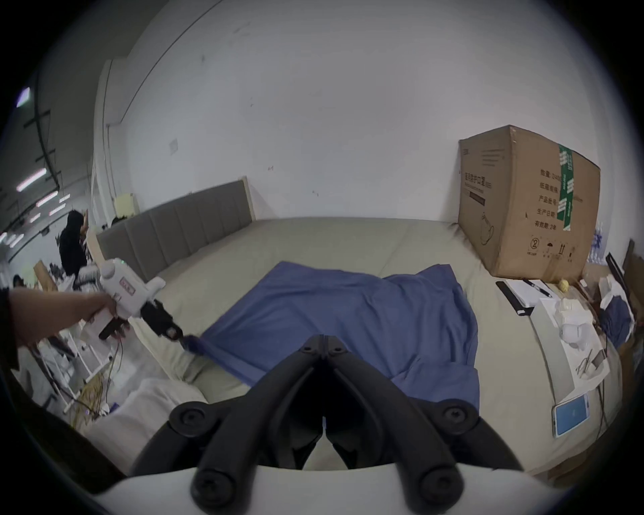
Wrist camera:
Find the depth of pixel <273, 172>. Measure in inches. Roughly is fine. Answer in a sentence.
From the lens, pixel <273, 172> is about 51 in away.

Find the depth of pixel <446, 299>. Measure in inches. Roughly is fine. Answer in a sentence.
From the lens, pixel <446, 299> is about 17 in away.

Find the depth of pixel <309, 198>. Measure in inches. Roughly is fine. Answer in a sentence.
From the lens, pixel <309, 198> is about 51 in away.

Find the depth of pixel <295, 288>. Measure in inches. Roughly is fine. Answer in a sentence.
From the lens, pixel <295, 288> is about 22 in away.

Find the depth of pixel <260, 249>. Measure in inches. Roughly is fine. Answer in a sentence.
From the lens, pixel <260, 249> is about 35 in away.

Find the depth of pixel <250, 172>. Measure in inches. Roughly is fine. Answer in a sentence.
From the lens, pixel <250, 172> is about 53 in away.

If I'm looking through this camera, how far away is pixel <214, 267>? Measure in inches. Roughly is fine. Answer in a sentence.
From the lens, pixel <214, 267> is about 31 in away.

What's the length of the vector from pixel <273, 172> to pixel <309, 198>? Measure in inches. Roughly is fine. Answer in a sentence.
The segment joining pixel <273, 172> and pixel <309, 198> has a length of 13 in.

